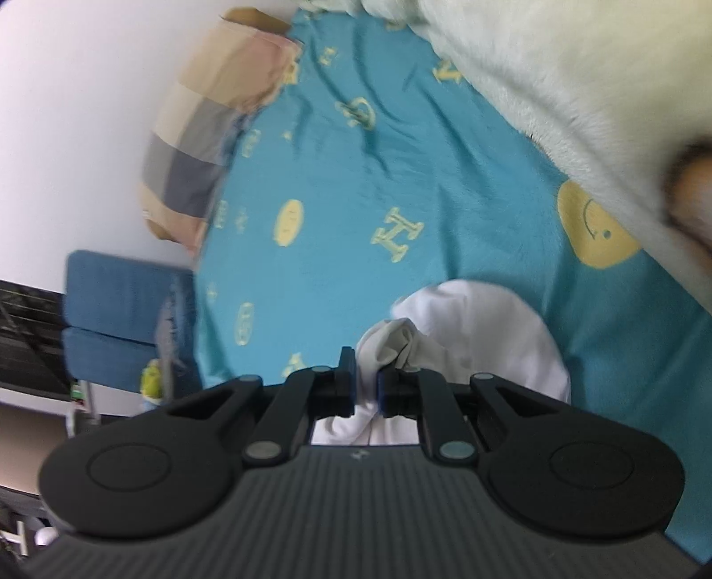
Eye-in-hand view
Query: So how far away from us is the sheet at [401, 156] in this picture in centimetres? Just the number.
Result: 32.9
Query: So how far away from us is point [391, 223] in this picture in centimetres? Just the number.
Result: 30.5
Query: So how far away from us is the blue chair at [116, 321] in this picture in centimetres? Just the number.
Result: 111.8
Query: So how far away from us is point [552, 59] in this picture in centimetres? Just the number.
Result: 8.4
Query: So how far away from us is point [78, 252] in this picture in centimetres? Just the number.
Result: 96.0
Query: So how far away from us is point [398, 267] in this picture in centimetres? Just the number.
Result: 28.2
